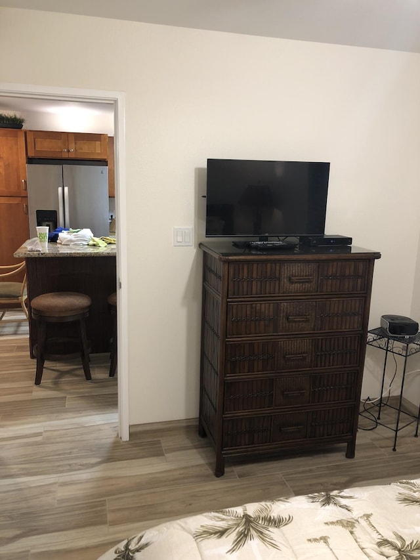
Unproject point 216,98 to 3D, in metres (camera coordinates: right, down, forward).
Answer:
(0.04, -1.03, 2.64)

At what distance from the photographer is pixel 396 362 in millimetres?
3350

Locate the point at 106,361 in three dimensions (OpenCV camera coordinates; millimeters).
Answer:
(-910, 716, 4102)

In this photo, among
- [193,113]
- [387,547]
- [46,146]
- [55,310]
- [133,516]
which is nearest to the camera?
[387,547]

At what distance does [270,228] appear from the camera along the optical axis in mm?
2674

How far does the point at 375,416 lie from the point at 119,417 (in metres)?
1.73

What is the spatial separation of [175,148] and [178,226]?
44cm

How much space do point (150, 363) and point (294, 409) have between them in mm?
912

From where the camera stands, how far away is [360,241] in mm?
3066

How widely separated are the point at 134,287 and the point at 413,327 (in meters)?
1.69

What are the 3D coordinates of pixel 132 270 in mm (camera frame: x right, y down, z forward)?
(-454, -58, 2723)

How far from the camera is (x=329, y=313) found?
2.51m

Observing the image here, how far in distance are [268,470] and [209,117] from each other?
6.59 feet

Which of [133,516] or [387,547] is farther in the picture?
[133,516]

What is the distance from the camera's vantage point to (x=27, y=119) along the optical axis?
5840 mm

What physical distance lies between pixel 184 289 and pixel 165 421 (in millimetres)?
870

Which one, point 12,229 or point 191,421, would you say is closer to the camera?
point 191,421

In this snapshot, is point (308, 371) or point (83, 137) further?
point (83, 137)

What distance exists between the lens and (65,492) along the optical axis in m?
2.36

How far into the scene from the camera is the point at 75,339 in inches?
152

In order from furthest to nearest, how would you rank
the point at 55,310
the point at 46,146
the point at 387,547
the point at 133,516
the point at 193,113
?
the point at 46,146 > the point at 55,310 > the point at 193,113 > the point at 133,516 > the point at 387,547

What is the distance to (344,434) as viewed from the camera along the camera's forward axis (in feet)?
8.86

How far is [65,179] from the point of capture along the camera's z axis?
5.57m
